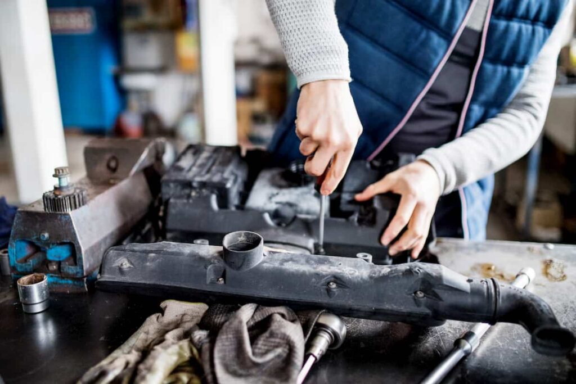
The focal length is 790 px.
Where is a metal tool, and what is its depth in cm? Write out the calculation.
Location: (86, 212)
Edge pixels: (16, 278), (161, 139)
Span in the image = √((161 - 16)² + (278 - 139)²) = 201 px
Physical span ≈ 27.7 cm
Depth = focal length × physical span / span in the image = 790 × 27.7 / 201 = 108.9 cm
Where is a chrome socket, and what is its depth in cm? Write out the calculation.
Location: (34, 292)
Edge pixels: (32, 273), (36, 312)
Span in the image = √((36 - 32)² + (312 - 273)²) = 39 px
Physical span ≈ 5.2 cm
Depth = focal length × physical span / span in the image = 790 × 5.2 / 39 = 105.3 cm
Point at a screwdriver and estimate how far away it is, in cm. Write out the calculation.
Location: (322, 213)
Edge pixels: (320, 253), (328, 165)
Span in the image = √((328 - 320)² + (253 - 165)²) = 88 px
Physical span ≈ 12.8 cm
Depth = focal length × physical span / span in the image = 790 × 12.8 / 88 = 114.9 cm
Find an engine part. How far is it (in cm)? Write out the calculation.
Location: (274, 202)
Edge pixels: (162, 186), (431, 230)
Span in the image = √((431 - 162)² + (230 - 186)²) = 273 px
Physical span ≈ 40.9 cm
Depth = focal length × physical span / span in the image = 790 × 40.9 / 273 = 118.4 cm
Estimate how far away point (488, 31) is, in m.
1.23
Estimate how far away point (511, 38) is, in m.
1.23
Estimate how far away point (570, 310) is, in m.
1.05
